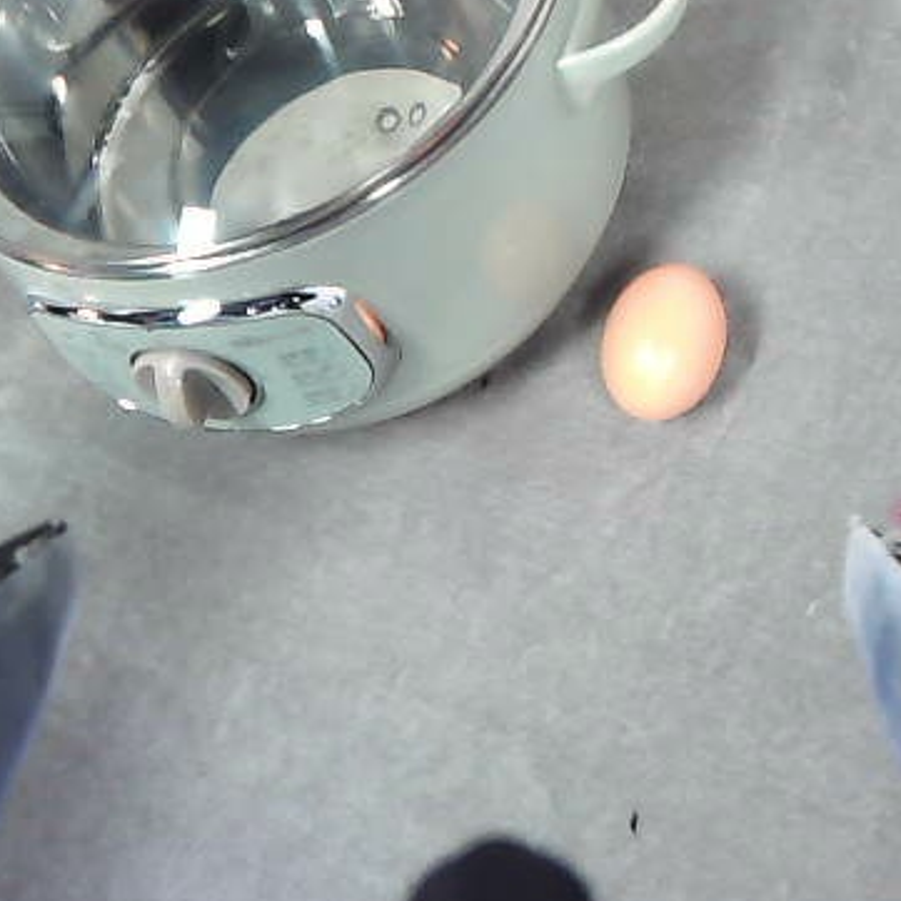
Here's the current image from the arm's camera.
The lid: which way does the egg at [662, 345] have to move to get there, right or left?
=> left
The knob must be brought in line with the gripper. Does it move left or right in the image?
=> right
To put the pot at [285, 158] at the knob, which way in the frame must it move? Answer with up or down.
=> down
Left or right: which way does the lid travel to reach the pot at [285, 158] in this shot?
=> right
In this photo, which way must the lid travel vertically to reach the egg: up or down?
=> down
